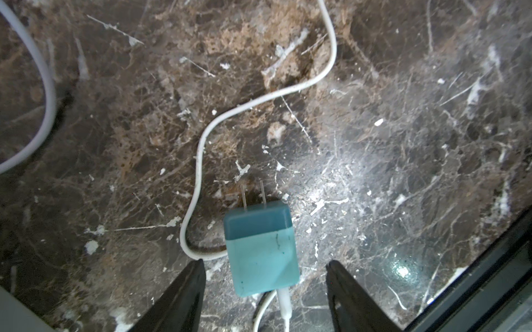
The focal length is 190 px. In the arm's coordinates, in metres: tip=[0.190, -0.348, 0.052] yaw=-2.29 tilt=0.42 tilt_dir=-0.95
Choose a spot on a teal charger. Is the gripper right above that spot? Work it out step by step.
Teal charger: at (260, 244)
Going straight down, the gripper lands at: (261, 257)
Offset right in the image ≈ -0.001 m
Offset up in the image ≈ 0.007 m
Image right, in the arm's axes = (cos(yaw), sin(yaw)) = (cos(-2.29), sin(-2.29)) = (-0.659, -0.752)
Image up, in the arm's axes = (-sin(yaw), cos(yaw)) = (0.752, -0.659)
Move = offset right * image right + offset up * image up = -0.001 * (-0.659, -0.752) + 0.007 * (0.752, -0.659) = (0.006, -0.004) m
Goal = tip + move = (0.190, -0.348) + (0.006, -0.004) = (0.196, -0.352) m
Length of the move = sqrt(0.006^2 + (-0.004)^2) = 0.007 m
Lined up (within 0.02 m)? 0.007 < 0.02, so yes
